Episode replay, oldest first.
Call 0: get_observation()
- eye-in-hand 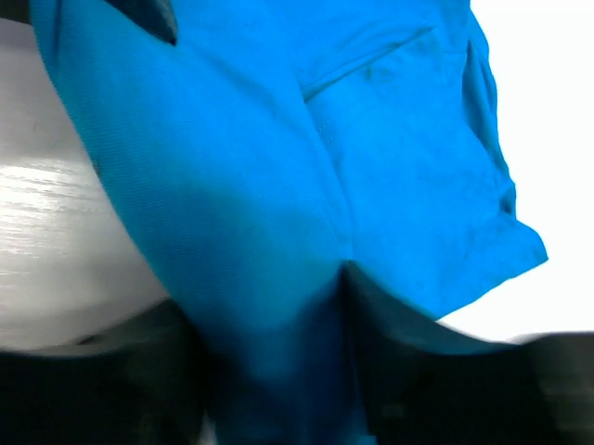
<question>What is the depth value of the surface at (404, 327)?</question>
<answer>0.083 m</answer>
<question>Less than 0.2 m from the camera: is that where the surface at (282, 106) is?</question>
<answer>yes</answer>
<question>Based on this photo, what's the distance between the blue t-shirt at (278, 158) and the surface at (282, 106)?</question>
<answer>0.024 m</answer>
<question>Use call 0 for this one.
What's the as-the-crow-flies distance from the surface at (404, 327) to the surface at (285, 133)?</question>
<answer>0.079 m</answer>
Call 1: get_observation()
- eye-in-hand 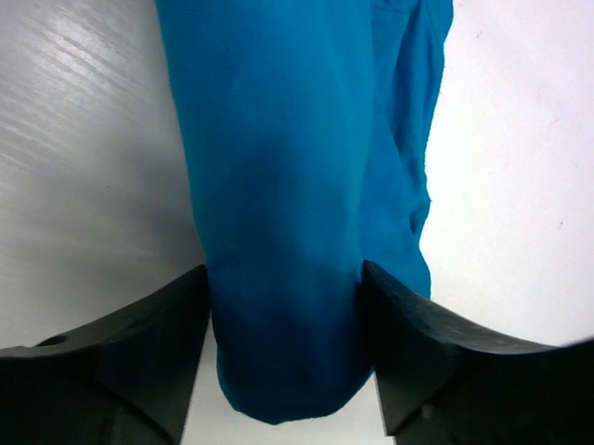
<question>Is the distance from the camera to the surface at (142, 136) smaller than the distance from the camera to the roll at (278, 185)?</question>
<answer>no</answer>
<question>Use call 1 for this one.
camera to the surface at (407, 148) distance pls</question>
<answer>0.182 m</answer>
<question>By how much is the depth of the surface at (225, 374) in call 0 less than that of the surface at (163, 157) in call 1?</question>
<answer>0.036 m</answer>
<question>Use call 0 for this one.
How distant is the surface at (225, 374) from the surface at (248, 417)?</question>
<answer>0.016 m</answer>
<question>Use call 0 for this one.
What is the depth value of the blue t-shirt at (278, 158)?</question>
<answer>0.122 m</answer>
